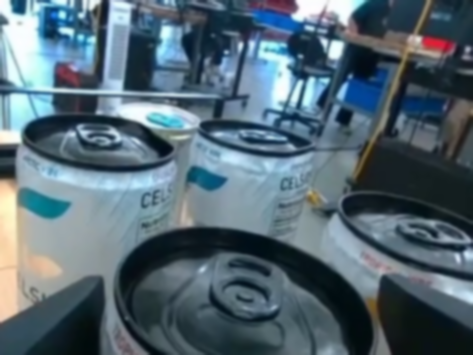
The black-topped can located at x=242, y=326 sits 0.09 meters from the camera.
